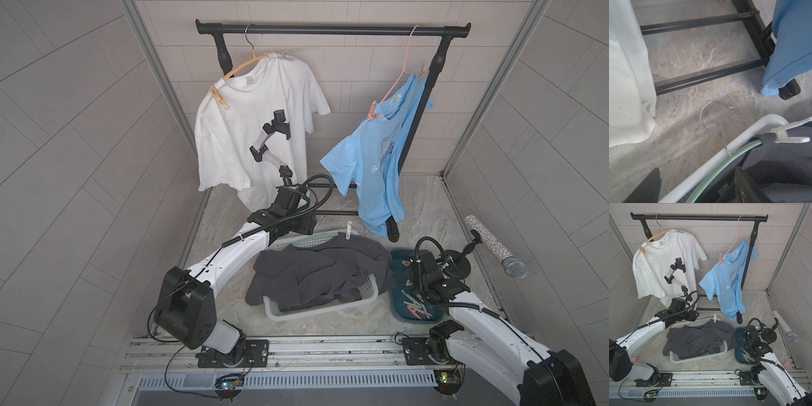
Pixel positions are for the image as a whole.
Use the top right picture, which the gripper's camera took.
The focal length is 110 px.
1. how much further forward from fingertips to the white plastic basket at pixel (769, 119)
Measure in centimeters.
10.2
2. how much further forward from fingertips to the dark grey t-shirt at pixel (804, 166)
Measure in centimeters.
5.6
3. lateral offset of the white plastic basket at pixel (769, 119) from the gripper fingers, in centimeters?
12.2 right
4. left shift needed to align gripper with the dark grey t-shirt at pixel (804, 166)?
No.
